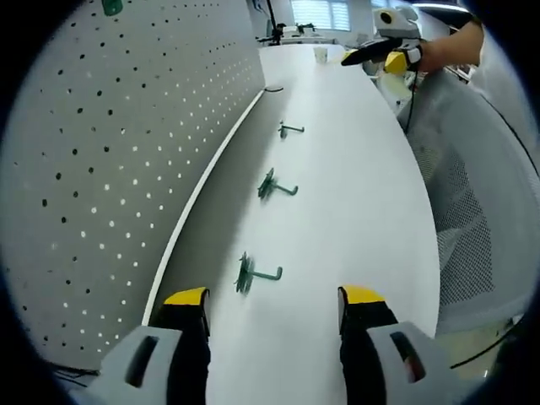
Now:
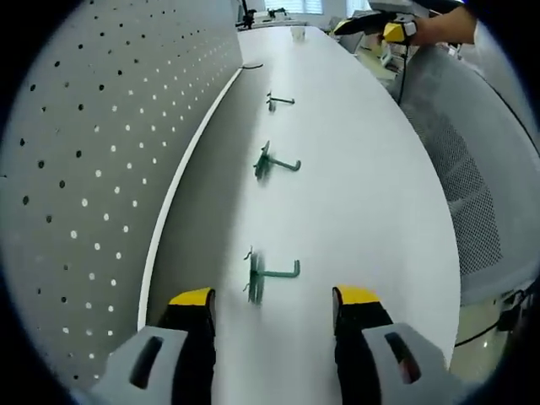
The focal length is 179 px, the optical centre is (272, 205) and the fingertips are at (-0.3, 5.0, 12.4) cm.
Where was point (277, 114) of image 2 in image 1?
[287, 141]
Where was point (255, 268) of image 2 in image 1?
[247, 268]
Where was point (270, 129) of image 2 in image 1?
[279, 155]
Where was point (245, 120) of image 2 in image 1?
[259, 145]
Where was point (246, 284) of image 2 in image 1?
[237, 279]
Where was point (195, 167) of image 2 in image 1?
[207, 192]
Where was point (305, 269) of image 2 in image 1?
[286, 275]
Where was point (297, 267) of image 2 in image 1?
[279, 272]
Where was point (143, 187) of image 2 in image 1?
[147, 201]
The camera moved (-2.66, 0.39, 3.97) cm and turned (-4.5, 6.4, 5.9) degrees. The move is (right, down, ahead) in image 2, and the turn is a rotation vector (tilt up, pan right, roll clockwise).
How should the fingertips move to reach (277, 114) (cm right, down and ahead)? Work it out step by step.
Same point in image 1: (287, 141)
Lens distortion: small
Corrected for the turn = (287, 141) rotated by (4.5, -6.4, -5.9) degrees = (260, 125)
Shift in x = 260 - 277 = -17 px
Pixels from centre = 260 - 272 = -12 px
Depth = (focal length × move right - pixels from centre × move ahead) / shift = (179 × (-2.66) - (-12) × 3.97) / (-17) = (-476.14 - (-47.64)) / (-17) = -428.5 / (-17) = 25.2 cm
Right of the camera ≈ 0.7 cm
Down from the camera ≈ -14.2 cm
From the fingertips = (right, down, depth) - fingertips = (0.7, -14.2, 25.2) - (-0.3, 5.0, 12.4) = (1.0, -19.2, 12.8) cm
Would the fingertips close on that exact spot? no
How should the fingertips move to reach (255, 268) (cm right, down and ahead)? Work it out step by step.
Same point in image 1: (247, 268)
Lens distortion: small
Corrected for the turn = (247, 268) rotated by (4.5, -6.4, -5.9) degrees = (233, 257)
Shift in x = 233 - 255 = -22 px
Pixels from centre = 233 - 272 = -39 px
Depth = (focal length × move right - pixels from centre × move ahead) / shift = (179 × (-2.66) - (-39) × 3.97) / (-22) = (-476.14 - (-154.83)) / (-22) = -321.31 / (-22) = 14.6 cm
Right of the camera ≈ -1.4 cm
Down from the camera ≈ 5.3 cm
From the fingertips = (right, down, depth) - fingertips = (-1.4, 5.3, 14.6) - (-0.3, 5.0, 12.4) = (-1.1, 0.3, 2.2) cm
Would the fingertips close on that exact spot? no
